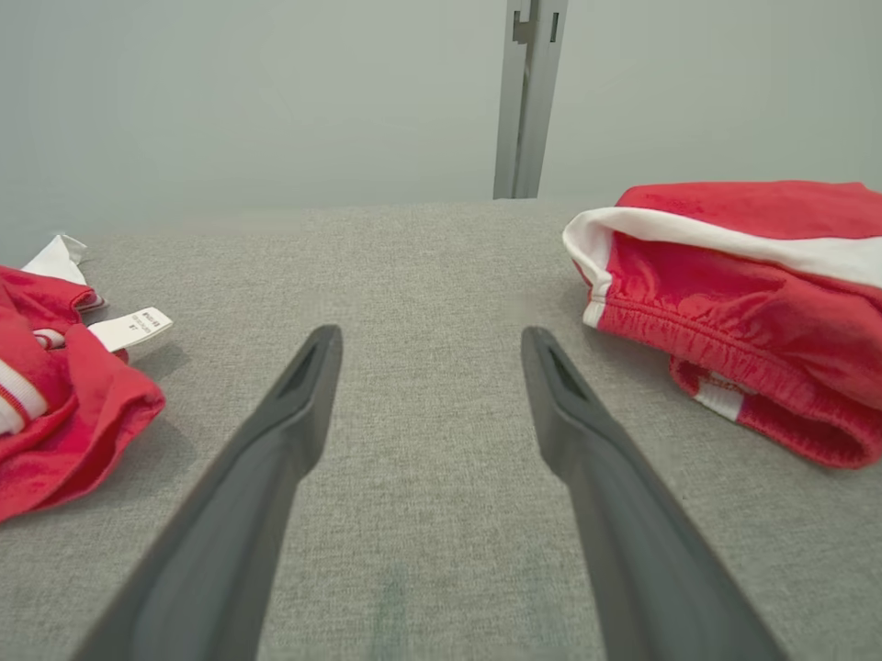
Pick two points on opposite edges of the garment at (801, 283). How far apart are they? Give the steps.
Real size: about 12.1 cm
Edges: (769, 437), (823, 183)
Size in the image = sqrt((823 - 769)^2 + (437 - 183)^2) = 260 px
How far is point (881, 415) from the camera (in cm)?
16.7
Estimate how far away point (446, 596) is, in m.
0.15
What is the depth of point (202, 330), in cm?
26.2
